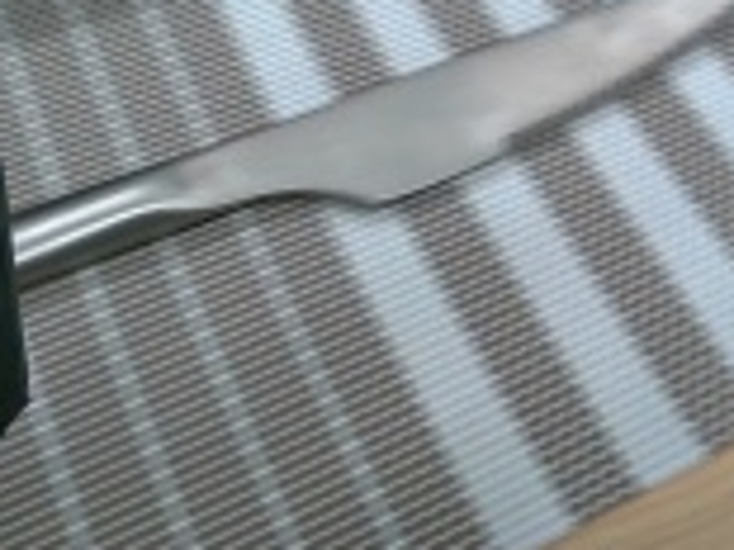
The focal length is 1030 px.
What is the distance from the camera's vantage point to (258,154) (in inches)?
6.56

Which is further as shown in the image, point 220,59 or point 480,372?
point 220,59

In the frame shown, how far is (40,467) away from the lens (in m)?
0.150

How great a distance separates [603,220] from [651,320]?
19 mm

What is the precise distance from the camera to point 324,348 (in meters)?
0.158

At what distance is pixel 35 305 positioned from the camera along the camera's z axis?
160mm

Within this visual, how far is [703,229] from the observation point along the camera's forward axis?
168 millimetres

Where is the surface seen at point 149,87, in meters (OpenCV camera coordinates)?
(-0.038, -0.033, 0.179)

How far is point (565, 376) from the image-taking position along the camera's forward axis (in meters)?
0.157

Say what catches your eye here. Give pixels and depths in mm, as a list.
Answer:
- knife [423, 125]: 171 mm

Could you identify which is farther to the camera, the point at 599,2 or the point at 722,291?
the point at 599,2

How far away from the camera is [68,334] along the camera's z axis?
6.23 inches

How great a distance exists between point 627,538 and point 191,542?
0.060 metres

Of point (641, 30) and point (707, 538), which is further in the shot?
point (641, 30)

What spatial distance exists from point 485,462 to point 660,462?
26mm

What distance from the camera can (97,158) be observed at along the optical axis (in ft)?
0.565

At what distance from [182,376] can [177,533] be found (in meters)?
0.023

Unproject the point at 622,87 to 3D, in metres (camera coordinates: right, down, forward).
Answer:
(0.046, -0.033, 0.179)
